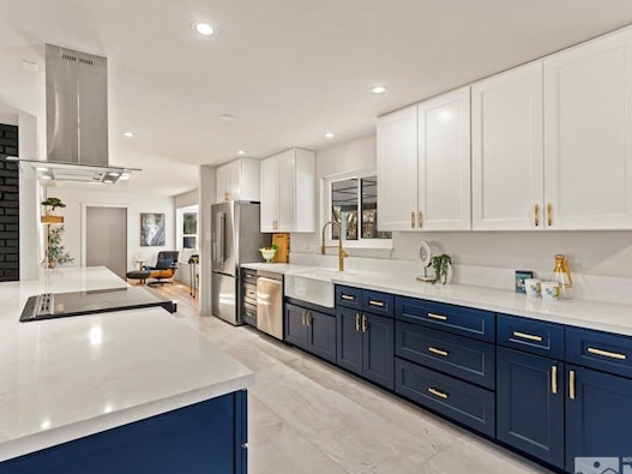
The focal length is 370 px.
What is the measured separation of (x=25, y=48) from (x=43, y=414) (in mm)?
2187

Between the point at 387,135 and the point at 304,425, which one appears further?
the point at 387,135

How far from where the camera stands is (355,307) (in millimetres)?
3120

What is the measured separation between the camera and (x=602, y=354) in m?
1.73

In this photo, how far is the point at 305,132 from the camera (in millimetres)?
3861

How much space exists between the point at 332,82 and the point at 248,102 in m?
0.78

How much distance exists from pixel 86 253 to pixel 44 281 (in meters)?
6.61

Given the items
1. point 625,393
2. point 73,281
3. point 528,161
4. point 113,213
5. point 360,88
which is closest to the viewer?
point 625,393

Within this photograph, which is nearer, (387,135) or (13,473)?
(13,473)

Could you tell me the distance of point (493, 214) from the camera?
2472mm

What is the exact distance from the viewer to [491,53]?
85.7 inches

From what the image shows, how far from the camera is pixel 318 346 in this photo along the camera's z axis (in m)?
3.58

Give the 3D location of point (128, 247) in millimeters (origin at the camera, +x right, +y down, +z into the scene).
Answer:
(-4741, 274, 9290)

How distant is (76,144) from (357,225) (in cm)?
277

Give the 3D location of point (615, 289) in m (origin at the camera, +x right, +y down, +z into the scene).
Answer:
(1.76, 0.31, 2.16)

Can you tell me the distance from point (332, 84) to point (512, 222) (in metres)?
1.55

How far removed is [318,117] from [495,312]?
86.7 inches

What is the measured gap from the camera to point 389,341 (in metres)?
2.80

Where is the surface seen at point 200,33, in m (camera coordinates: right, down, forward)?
(-0.61, -1.09, 1.95)

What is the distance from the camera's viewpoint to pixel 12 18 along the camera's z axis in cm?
181

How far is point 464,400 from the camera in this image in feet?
7.55

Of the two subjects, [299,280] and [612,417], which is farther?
[299,280]

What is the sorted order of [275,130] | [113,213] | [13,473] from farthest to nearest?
1. [113,213]
2. [275,130]
3. [13,473]
